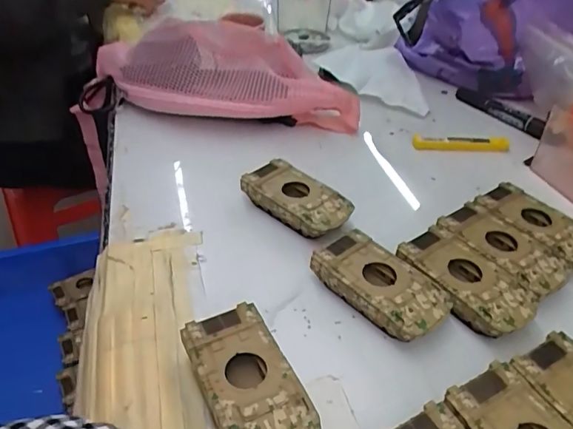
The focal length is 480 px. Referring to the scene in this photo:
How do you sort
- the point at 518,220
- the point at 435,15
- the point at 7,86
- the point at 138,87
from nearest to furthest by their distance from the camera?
the point at 518,220 < the point at 138,87 < the point at 435,15 < the point at 7,86

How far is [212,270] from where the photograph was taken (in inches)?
14.71

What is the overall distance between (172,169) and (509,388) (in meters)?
0.506

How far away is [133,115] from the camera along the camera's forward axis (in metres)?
0.557

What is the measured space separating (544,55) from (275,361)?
46.9 cm

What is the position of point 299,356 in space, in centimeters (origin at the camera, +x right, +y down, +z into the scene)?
(0.9, 9.3, 31.6)

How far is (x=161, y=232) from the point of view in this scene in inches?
15.88

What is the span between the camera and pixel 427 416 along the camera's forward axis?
0.261 metres

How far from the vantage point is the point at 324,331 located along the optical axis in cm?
33.0

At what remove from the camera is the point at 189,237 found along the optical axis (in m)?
0.398

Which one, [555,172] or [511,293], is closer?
[511,293]

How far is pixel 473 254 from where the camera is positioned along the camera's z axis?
0.364 m

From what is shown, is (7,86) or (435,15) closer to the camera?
(435,15)

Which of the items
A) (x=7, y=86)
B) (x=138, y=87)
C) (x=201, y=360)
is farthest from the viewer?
(x=7, y=86)

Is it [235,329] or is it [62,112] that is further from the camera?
[62,112]

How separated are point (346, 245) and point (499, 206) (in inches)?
5.72

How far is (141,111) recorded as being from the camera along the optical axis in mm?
547

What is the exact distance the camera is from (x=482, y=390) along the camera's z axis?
275 millimetres

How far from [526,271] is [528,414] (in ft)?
0.388

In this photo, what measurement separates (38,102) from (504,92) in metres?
0.659

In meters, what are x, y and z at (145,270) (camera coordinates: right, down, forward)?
(-0.108, 0.043, 0.368)

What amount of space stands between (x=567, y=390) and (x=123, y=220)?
13.62 inches

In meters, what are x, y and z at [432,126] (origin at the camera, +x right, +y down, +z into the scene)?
(0.175, -0.105, 0.575)
